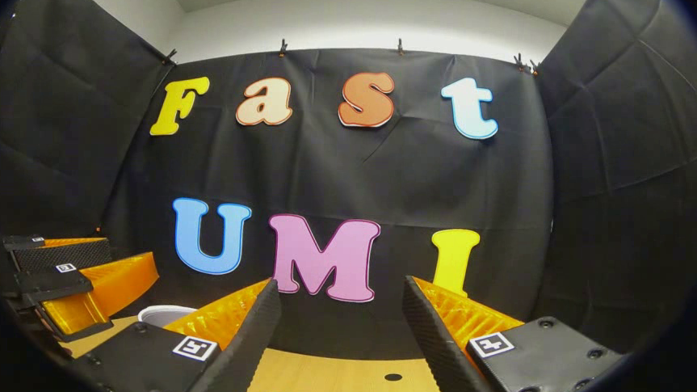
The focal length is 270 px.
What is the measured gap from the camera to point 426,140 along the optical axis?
1.903ft

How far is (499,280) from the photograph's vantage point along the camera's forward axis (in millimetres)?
537

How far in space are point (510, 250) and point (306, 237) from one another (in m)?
0.482

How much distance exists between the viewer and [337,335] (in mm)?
550

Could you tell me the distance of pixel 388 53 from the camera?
24.55 inches

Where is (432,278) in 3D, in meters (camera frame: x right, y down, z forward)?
(0.189, 0.207, 0.547)

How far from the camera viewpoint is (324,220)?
0.573 m

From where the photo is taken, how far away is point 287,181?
592 millimetres

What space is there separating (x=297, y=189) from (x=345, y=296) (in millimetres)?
291

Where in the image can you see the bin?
[163, 314]

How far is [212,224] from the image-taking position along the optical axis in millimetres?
601

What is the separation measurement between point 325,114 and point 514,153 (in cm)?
48.2

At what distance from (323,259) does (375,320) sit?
0.673 ft

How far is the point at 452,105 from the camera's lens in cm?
58.9

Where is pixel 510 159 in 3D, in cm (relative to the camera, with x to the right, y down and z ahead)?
(39.9, -9.7, 56.4)
